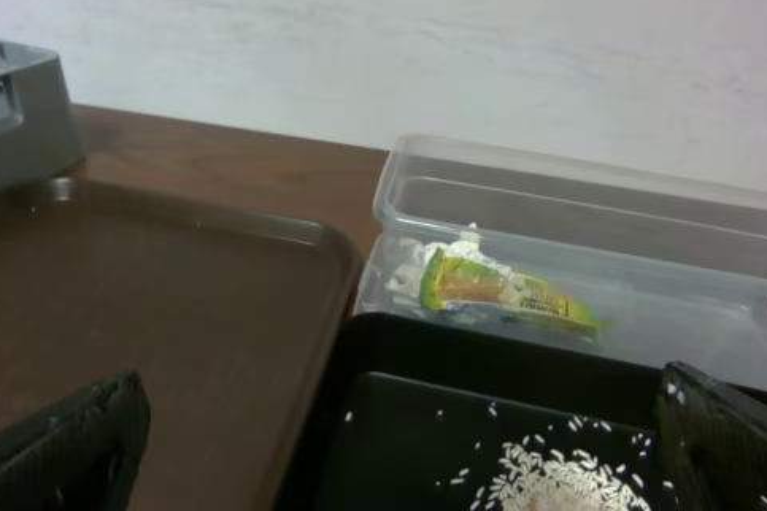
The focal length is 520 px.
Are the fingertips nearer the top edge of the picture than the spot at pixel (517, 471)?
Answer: yes
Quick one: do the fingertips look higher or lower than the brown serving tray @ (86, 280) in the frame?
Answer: lower
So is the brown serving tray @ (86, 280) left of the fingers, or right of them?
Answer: left
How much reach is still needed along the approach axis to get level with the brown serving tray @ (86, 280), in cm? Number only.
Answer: 23
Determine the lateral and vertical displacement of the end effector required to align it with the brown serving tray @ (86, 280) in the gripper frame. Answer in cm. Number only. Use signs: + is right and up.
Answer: (-21, -11)
